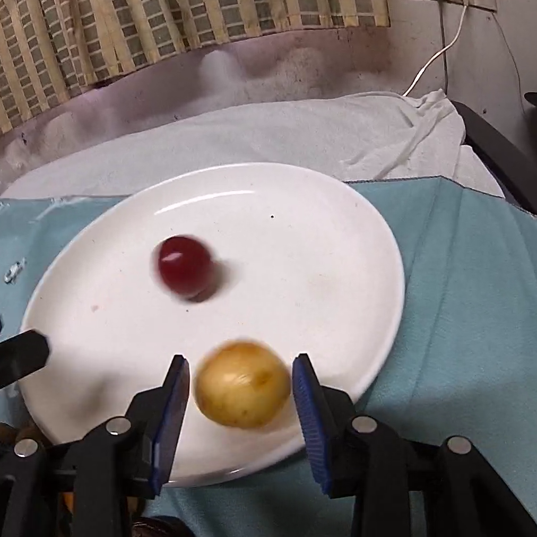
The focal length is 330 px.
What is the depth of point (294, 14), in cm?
55.4
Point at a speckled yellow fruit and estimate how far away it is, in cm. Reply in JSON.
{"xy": [242, 386], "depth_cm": 12.0}
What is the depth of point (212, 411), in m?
0.124
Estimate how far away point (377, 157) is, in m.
0.271
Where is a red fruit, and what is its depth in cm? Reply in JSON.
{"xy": [187, 268], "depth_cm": 18.7}
